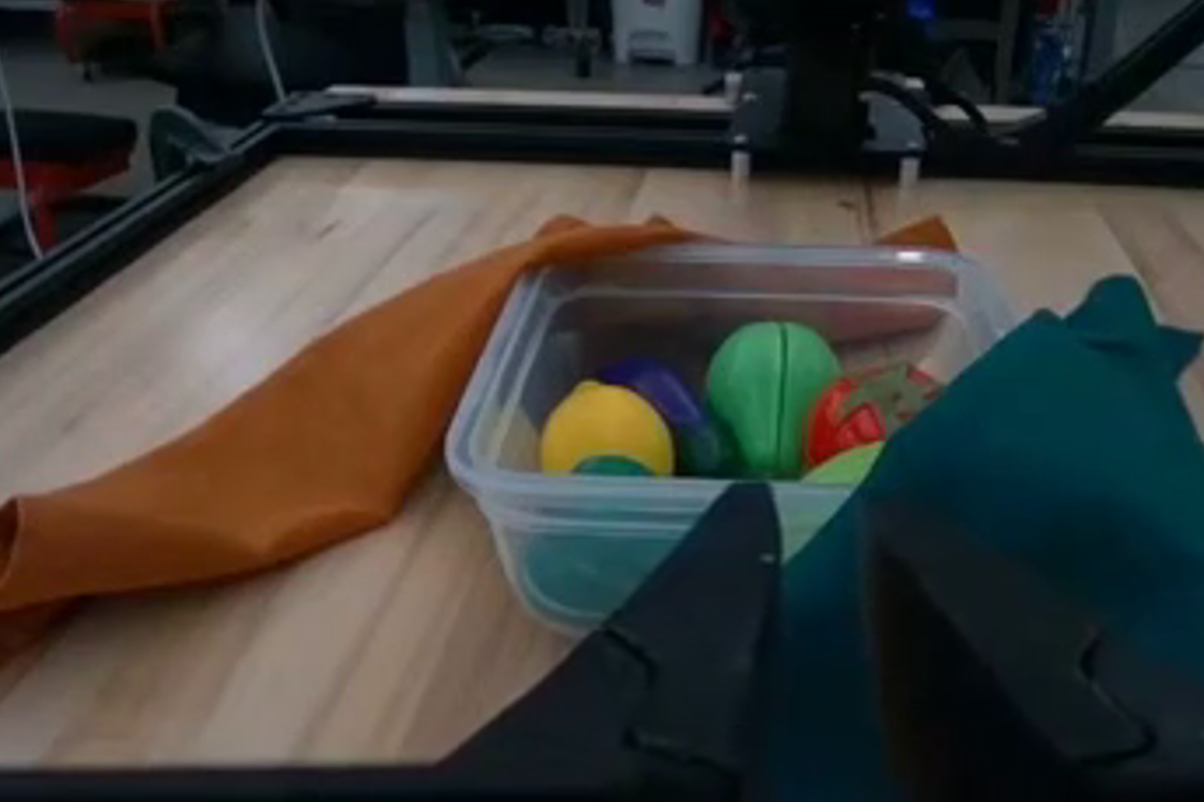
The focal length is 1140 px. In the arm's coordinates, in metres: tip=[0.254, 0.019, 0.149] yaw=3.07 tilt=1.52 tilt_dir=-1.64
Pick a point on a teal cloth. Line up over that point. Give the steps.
Teal cloth: pixel (1079, 502)
Going straight down, the gripper lands: below the picture
Gap right in the picture ≈ 0.081 m
Gap up in the picture ≈ 0.147 m
Picture right, in the arm's axes = (cos(yaw), sin(yaw)) = (cos(3.07), sin(3.07)) = (-0.997, 0.072)
Picture up, in the arm's axes = (-sin(yaw), cos(yaw)) = (-0.072, -0.997)
Move = gap right × picture right + gap up × picture up = 0.081 × (-0.997, 0.072) + 0.147 × (-0.072, -0.997) = (-0.091, -0.141) m
New position = tip + move = (0.254, 0.019) + (-0.091, -0.141) = (0.163, -0.122) m
Length of the move = √((-0.091)² + (-0.141)²) = 0.168 m
Lined up before moving (within 0.02 m)? 0.168 ≥ 0.02, so no
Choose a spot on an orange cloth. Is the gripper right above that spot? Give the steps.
Orange cloth: pixel (257, 464)
Going straight down, the gripper lands: below the picture
Gap right in the picture ≈ -0.169 m
Gap up in the picture ≈ 0.258 m
Picture right, in the arm's axes = (cos(yaw), sin(yaw)) = (cos(3.07), sin(3.07)) = (-0.997, 0.072)
Picture up, in the arm's axes = (-sin(yaw), cos(yaw)) = (-0.072, -0.997)
Move = gap right × picture right + gap up × picture up = -0.169 × (-0.997, 0.072) + 0.258 × (-0.072, -0.997) = (0.150, -0.269) m
New position = tip + move = (0.254, 0.019) + (0.150, -0.269) = (0.404, -0.250) m
Length of the move = √(0.150² + (-0.269)²) = 0.308 m
Lined up (within 0.02 m)? 0.308 ≥ 0.02, so no
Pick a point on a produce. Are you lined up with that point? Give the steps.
Produce: pixel (771, 379)
Going straight down, the gripper lands: below the picture
Gap right in the picture ≈ 0.012 m
Gap up in the picture ≈ 0.270 m
Picture right, in the arm's axes = (cos(yaw), sin(yaw)) = (cos(3.07), sin(3.07)) = (-0.997, 0.072)
Picture up, in the arm's axes = (-sin(yaw), cos(yaw)) = (-0.072, -0.997)
Move = gap right × picture right + gap up × picture up = 0.012 × (-0.997, 0.072) + 0.270 × (-0.072, -0.997) = (-0.031, -0.268) m
New position = tip + move = (0.254, 0.019) + (-0.031, -0.268) = (0.223, -0.249) m
Length of the move = √((-0.031)² + (-0.268)²) = 0.270 m
Lined up (within 0.02 m)? 0.270 ≥ 0.02, so no
